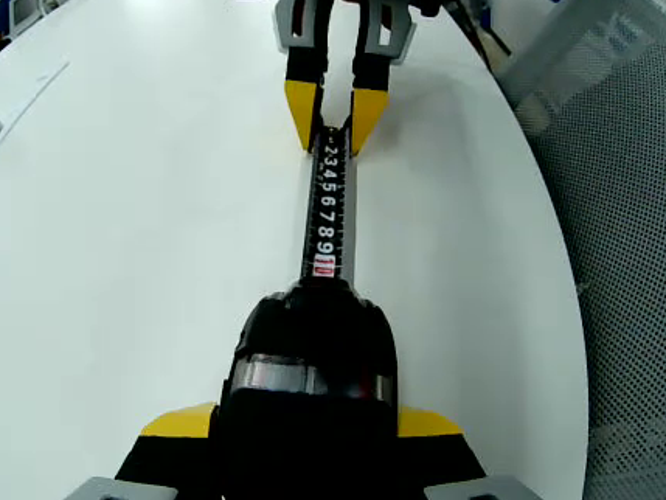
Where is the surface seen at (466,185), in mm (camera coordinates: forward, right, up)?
(219, 96, 46)

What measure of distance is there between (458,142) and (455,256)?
0.108m

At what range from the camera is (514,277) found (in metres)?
0.186

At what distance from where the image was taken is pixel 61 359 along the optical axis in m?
0.141

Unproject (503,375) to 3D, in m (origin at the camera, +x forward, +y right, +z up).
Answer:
(0.156, 0.095, -0.069)

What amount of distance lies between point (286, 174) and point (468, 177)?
0.130 metres

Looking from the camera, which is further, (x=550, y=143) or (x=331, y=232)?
(x=550, y=143)

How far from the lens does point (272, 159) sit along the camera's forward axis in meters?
0.221

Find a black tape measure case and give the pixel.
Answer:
(306, 398)

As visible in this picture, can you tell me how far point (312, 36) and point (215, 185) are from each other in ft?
0.382

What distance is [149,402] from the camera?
0.138 meters

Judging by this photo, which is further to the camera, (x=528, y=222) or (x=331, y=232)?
(x=528, y=222)

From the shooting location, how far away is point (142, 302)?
0.164 metres

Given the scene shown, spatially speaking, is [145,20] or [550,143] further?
[145,20]

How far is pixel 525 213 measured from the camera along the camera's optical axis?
8.32 inches

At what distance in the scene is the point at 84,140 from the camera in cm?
23.2

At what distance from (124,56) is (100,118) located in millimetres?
149

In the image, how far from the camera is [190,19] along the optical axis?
1.205 ft
